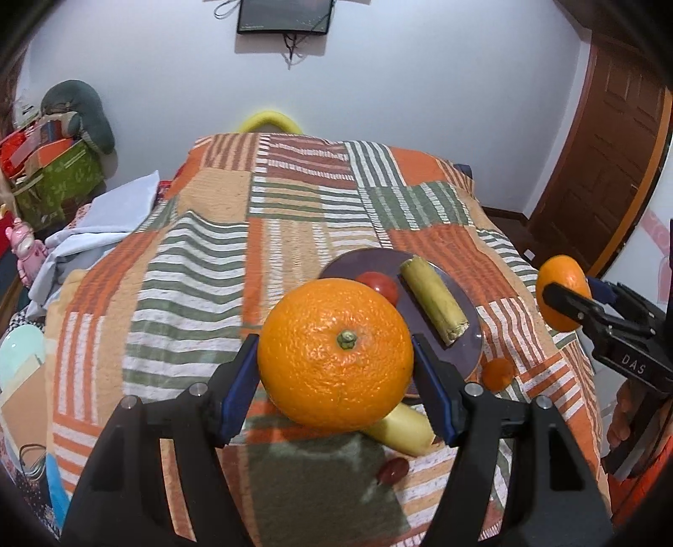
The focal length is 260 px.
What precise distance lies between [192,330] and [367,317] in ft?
0.645

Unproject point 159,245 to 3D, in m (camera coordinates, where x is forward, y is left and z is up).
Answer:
(0.259, 0.217, 0.032)

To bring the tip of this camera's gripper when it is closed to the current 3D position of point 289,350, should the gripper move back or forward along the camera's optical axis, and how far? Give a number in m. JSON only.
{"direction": "back", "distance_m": 0.044}

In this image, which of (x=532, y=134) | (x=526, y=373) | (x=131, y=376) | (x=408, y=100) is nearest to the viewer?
(x=131, y=376)

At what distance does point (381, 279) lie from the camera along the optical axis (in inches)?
9.69

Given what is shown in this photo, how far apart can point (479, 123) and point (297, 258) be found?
1.552 metres

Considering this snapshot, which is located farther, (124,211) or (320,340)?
(124,211)

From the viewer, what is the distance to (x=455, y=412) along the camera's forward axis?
6.5cm

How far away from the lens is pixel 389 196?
1.571 feet

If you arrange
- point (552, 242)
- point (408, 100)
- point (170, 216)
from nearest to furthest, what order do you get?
point (170, 216) < point (408, 100) < point (552, 242)

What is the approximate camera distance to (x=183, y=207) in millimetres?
317

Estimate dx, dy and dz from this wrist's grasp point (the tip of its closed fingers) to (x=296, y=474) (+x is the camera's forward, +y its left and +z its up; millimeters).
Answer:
(18, 30, -118)

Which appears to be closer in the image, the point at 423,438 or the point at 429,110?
the point at 423,438

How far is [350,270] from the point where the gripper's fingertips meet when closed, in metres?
0.168

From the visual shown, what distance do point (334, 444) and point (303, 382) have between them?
13.3 centimetres

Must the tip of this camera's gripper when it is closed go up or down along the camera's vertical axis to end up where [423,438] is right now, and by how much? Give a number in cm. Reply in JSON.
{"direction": "down", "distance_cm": 9.3}

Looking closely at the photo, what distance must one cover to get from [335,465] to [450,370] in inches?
5.56

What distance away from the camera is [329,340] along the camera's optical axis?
0.087 m

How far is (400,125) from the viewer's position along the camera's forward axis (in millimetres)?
1197

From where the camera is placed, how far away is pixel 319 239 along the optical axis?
0.367 metres

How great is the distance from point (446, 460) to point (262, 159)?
512 mm

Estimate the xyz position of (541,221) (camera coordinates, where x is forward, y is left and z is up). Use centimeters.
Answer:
(163.6, -169.7, 41.8)

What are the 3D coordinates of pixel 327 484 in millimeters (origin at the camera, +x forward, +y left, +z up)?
(145, 8, -160)

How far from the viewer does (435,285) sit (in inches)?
10.53

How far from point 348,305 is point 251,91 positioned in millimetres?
1260

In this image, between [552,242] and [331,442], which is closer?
[331,442]

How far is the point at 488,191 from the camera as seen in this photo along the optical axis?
1627 millimetres
